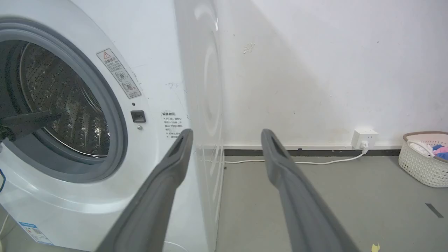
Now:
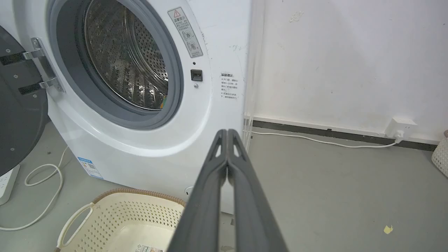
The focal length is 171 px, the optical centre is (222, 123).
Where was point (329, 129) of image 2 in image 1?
[299, 149]
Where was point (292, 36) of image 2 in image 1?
[248, 66]
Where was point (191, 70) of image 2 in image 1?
[132, 112]
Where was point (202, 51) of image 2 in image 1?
[140, 91]
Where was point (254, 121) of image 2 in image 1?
[225, 151]
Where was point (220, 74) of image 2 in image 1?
[161, 113]
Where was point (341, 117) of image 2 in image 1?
[308, 135]
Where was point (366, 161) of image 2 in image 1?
[340, 176]
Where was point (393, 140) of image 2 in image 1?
[360, 150]
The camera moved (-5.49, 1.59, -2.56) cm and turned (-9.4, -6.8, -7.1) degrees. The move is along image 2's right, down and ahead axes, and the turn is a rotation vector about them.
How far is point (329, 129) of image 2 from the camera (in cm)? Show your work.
Same point in image 1: (299, 149)
Lens distortion: small
Corrected for the turn = (299, 149) rotated by (9.4, 6.8, 7.1) degrees = (321, 133)
Parallax in x = 321 - 329 = -8 px, too small to triangulate
Depth by eye ≈ 86.0 cm
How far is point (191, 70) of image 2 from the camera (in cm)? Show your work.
Same point in image 1: (132, 112)
Lens distortion: small
Corrected for the turn = (132, 112) rotated by (9.4, 6.8, 7.1) degrees = (158, 75)
Parallax in x = 158 - 191 = -33 px
Pixels from centre = 158 - 222 = -64 px
Depth = (focal length · move right - pixels from centre · move ahead) / parallax = (171 · (-5.49) - (-64) · (-2.56)) / (-33) = (-938.79 - 163.84) / (-33) = -1102.63 / (-33) = 33.4 cm
